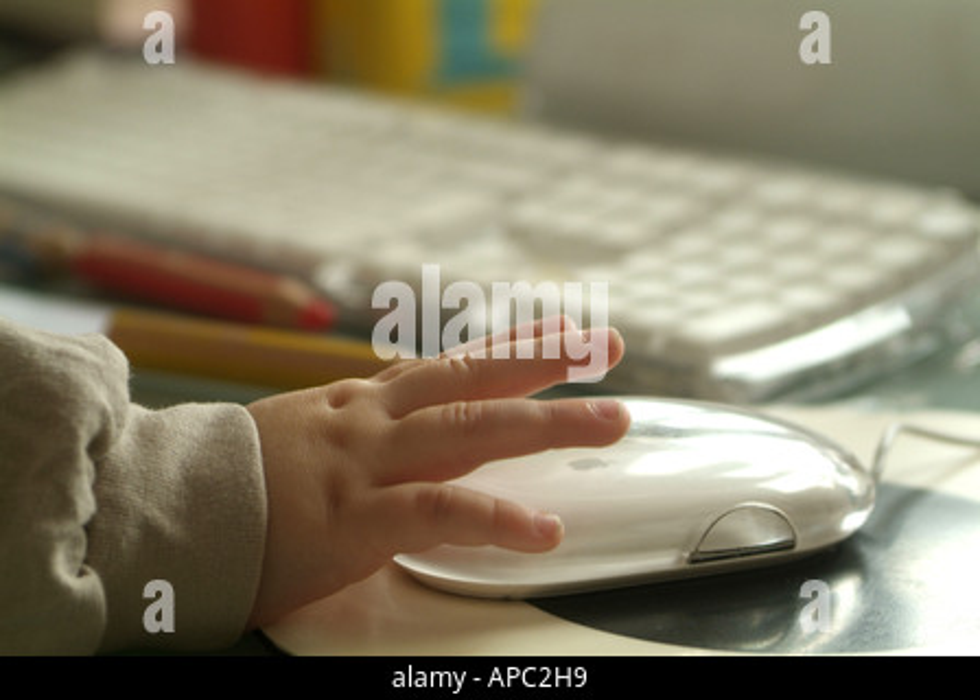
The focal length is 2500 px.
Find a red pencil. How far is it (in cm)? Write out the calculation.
Pixel: (200, 283)
Edge pixels: (73, 254), (335, 316)
Span in the image = √((335 − 73)² + (316 − 254)²) = 269 px
Actual span ≈ 7.7 cm
Distance = focal length × actual span ÷ span in the image = 2500 × 7.7 ÷ 269 = 71.6 cm
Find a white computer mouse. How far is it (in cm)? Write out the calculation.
Pixel: (663, 504)
Edge pixels: (397, 561), (865, 469)
Span in the image = √((865 − 397)² + (561 − 469)²) = 477 px
Actual span ≈ 10.2 cm
Distance = focal length × actual span ÷ span in the image = 2500 × 10.2 ÷ 477 = 53.5 cm
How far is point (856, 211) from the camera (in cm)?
73.3
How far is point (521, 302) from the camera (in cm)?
67.4
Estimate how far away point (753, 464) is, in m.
0.544
